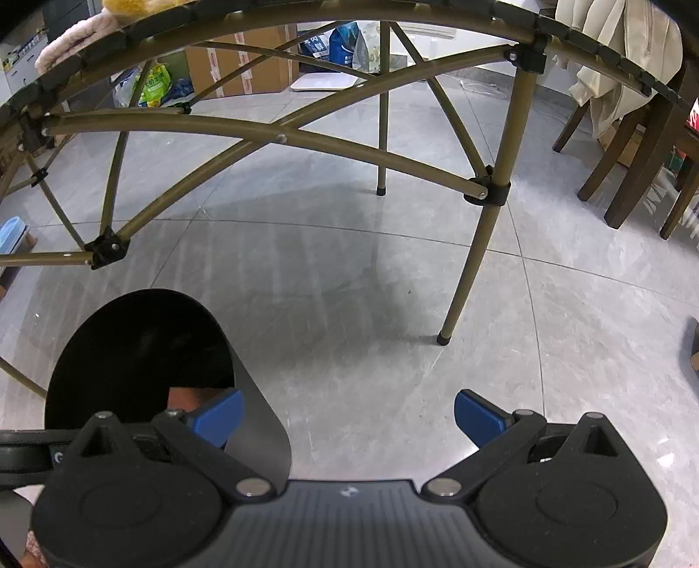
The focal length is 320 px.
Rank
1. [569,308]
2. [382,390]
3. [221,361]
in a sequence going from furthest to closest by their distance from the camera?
[569,308]
[382,390]
[221,361]

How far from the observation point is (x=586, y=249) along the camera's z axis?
0.69 meters

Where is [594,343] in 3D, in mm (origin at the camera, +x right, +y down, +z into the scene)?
(513, 58, 540)

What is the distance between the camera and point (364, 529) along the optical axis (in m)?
0.04

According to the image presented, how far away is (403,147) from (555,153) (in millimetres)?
666

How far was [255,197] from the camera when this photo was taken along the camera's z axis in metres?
0.78

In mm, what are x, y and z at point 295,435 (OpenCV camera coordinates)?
(-83, 181, 463)

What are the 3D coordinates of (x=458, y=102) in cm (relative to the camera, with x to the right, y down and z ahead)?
(50.5, -99.7, 121.5)

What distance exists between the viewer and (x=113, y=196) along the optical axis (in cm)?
27.2

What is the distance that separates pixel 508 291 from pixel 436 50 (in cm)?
166.8

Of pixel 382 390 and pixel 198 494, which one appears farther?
pixel 382 390

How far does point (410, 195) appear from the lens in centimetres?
77.3

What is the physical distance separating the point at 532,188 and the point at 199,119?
95.5 centimetres

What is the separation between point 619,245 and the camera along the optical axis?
0.71 meters

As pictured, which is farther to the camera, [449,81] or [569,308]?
[449,81]

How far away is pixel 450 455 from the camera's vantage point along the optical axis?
444mm

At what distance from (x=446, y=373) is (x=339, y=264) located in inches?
11.71

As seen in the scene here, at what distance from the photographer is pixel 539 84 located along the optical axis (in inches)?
54.34

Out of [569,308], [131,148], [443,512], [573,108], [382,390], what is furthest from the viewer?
[573,108]

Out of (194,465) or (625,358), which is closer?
(194,465)

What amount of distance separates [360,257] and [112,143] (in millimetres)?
1555

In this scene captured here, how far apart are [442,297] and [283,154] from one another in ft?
2.19

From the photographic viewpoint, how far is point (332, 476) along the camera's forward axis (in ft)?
1.41
